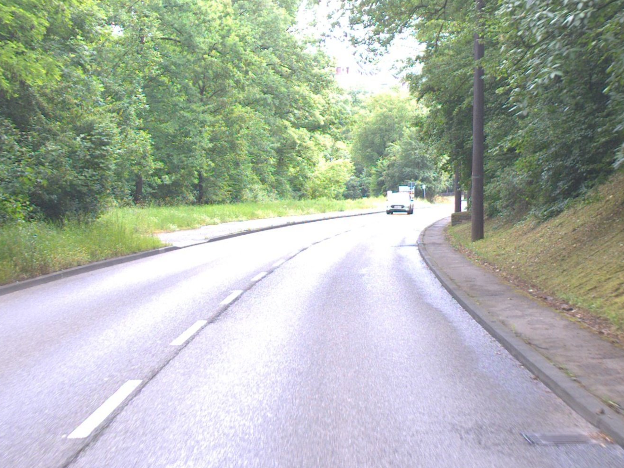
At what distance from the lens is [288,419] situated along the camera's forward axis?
11024 mm

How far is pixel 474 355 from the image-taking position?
51.8 ft

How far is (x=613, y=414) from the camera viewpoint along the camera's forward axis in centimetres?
1066

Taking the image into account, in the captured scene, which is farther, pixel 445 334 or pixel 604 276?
pixel 604 276

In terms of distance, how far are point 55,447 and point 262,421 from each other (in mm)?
1758

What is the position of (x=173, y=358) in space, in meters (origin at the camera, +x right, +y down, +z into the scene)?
(-1.29, 1.15, 15.05)

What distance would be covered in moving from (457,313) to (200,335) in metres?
4.97

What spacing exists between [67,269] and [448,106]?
105 ft

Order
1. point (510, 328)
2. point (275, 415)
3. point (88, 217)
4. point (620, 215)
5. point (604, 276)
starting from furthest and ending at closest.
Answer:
point (88, 217) > point (620, 215) > point (604, 276) > point (510, 328) > point (275, 415)

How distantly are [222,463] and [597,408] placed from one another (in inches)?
125

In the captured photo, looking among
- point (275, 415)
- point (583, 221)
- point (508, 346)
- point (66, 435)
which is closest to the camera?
point (66, 435)

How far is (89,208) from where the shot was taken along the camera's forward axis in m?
39.9

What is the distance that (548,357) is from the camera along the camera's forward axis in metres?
14.7

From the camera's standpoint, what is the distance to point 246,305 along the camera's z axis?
2213 centimetres

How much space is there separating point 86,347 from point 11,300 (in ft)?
22.9

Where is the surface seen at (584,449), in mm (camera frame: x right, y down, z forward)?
(1663, 1309, 9884)

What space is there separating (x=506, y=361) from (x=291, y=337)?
324 cm

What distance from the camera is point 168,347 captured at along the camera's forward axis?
633 inches

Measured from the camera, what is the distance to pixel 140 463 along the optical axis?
9.20m

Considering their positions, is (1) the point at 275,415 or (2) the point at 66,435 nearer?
(2) the point at 66,435

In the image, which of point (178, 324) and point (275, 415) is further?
point (178, 324)

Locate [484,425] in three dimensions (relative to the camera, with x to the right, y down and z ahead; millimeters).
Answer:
(1168, 1282, 10935)

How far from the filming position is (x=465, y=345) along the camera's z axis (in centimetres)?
1672
